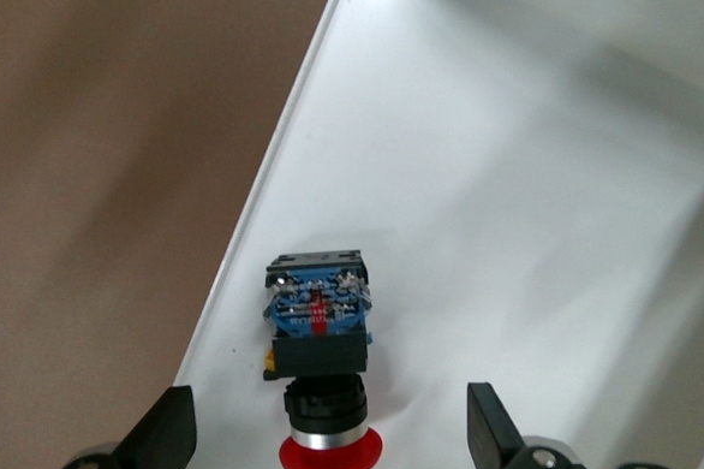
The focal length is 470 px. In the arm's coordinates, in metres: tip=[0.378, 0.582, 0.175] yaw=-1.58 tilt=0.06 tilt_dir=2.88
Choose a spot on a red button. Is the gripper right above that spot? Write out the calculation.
Red button: at (320, 348)
Going straight down, the gripper lands at: (331, 392)
Offset right in the image ≈ -0.003 m
Offset up in the image ≈ 0.016 m
Image right, in the arm's axes = (cos(yaw), sin(yaw)) = (cos(-1.58), sin(-1.58)) = (-0.009, -1.000)
Image up, in the arm's axes = (-sin(yaw), cos(yaw)) = (1.000, -0.009)
Move = offset right * image right + offset up * image up = -0.003 * (-0.009, -1.000) + 0.016 * (1.000, -0.009) = (0.016, 0.003) m
New position = tip + move = (0.378, 0.582) + (0.016, 0.003) = (0.394, 0.585) m
Distance to move = sqrt(0.016^2 + 0.003^2) = 0.016 m
Lined up (within 0.02 m)? 0.016 < 0.02, so yes
